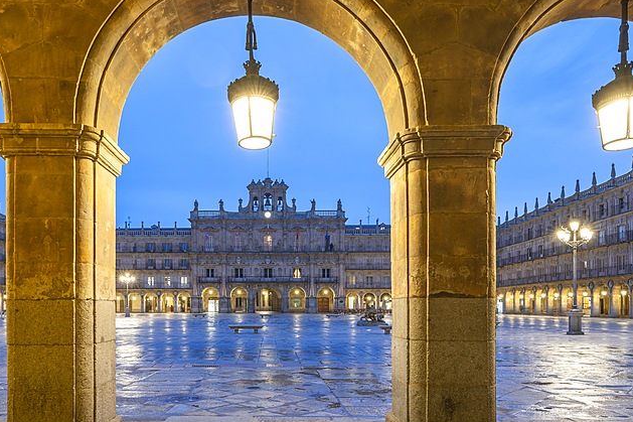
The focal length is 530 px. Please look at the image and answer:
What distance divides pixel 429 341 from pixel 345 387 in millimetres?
4268

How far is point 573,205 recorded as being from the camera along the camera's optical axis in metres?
50.9

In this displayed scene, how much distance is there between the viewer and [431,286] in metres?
3.98

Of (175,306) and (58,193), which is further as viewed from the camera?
(175,306)

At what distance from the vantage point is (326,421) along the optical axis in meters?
5.18

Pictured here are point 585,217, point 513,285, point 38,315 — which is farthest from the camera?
point 513,285

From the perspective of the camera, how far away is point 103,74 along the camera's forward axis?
4.07 metres

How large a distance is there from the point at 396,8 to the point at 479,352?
261 centimetres

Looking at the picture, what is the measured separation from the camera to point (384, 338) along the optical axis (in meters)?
18.2

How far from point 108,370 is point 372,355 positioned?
30.3ft

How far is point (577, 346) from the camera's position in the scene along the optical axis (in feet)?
49.0

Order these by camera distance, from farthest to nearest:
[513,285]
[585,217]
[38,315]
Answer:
[513,285] → [585,217] → [38,315]

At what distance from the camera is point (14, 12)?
153 inches

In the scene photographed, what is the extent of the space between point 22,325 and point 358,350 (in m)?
10.8

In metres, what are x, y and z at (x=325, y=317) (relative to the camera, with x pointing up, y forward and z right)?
(-8.73, 43.64, 0.68)

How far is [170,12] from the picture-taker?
4298 mm

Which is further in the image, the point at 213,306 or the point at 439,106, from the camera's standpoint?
the point at 213,306

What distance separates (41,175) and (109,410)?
75.6 inches

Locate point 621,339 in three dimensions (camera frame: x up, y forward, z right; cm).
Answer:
(-413, 1774, 972)

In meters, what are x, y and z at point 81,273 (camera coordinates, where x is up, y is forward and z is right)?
(-0.46, 3.86, -1.76)

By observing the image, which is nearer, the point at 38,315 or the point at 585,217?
the point at 38,315

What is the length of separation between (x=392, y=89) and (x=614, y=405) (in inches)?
196

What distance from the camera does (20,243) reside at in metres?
3.78
